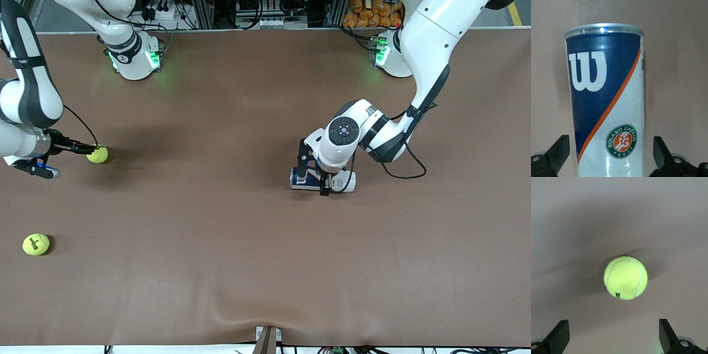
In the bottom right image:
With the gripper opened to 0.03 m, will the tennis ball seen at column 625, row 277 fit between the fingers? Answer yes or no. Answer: No.
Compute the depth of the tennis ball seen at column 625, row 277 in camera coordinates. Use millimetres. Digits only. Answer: 213
